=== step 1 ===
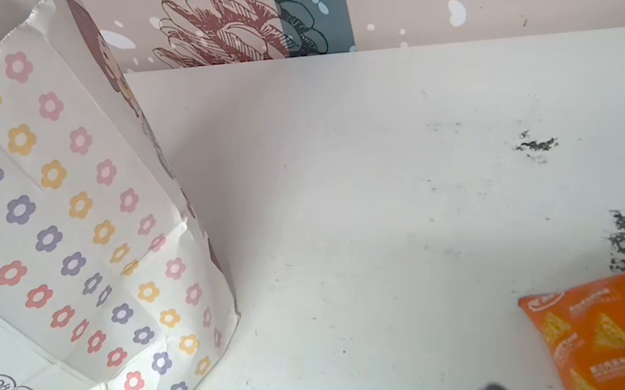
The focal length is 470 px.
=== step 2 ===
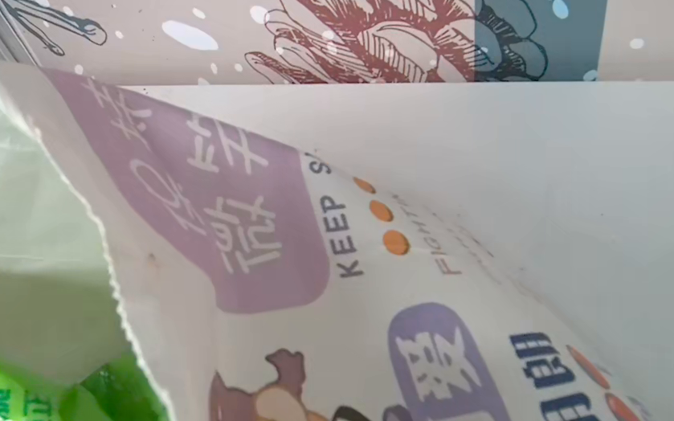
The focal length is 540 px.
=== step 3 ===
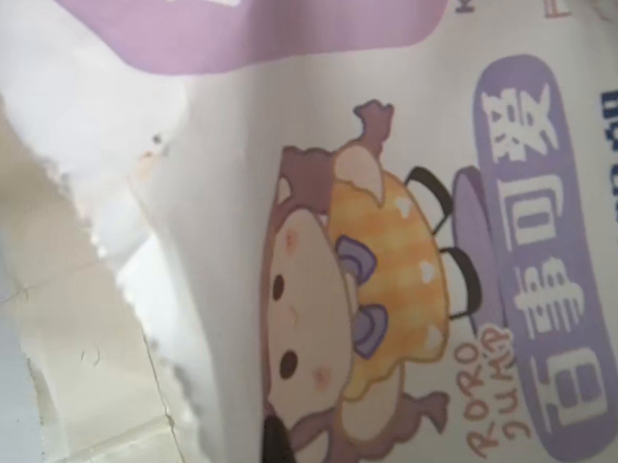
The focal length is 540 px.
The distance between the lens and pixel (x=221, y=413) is 2.8 in.
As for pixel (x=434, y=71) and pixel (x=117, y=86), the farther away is pixel (x=434, y=71).
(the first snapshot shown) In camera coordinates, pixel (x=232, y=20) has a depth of 23.2 in.
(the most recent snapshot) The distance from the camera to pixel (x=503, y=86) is 5.1 in.
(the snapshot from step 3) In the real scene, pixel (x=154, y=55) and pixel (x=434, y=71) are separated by 2.6 in, point to point.
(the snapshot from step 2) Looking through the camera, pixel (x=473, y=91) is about 19.5 in away.
